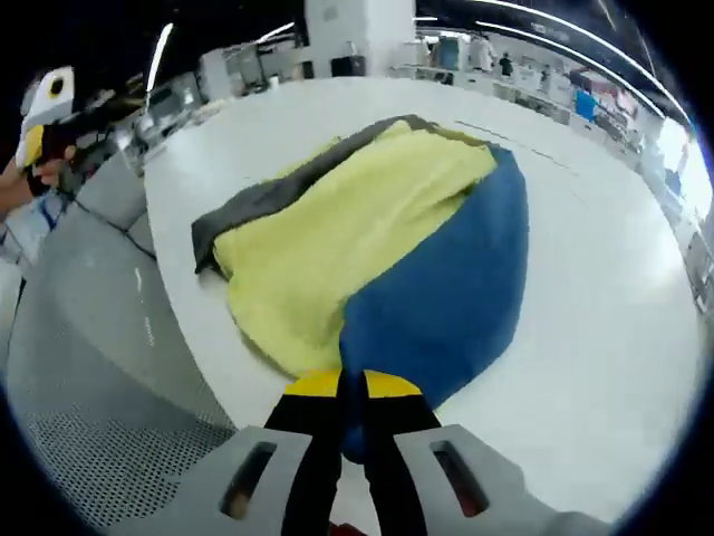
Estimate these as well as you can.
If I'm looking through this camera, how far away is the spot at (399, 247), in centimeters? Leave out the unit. 18.0
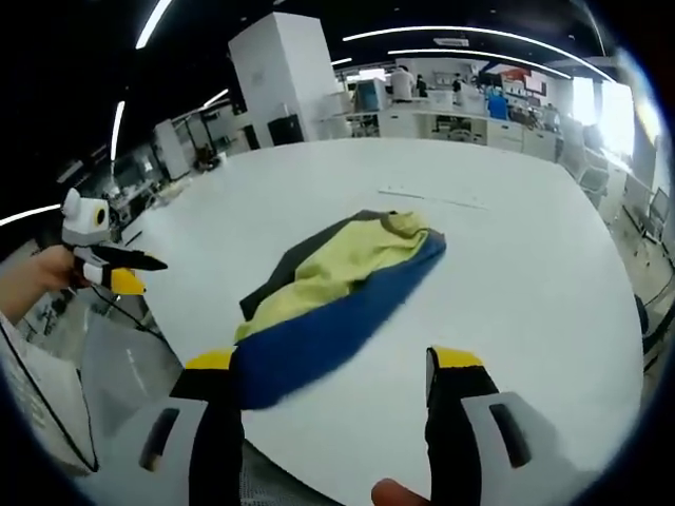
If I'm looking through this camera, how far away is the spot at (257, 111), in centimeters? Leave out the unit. 272.8
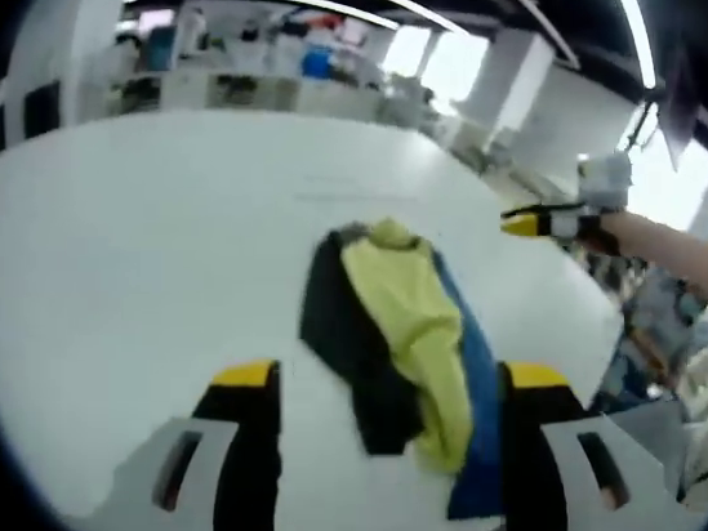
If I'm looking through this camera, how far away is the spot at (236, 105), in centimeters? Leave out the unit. 328.6
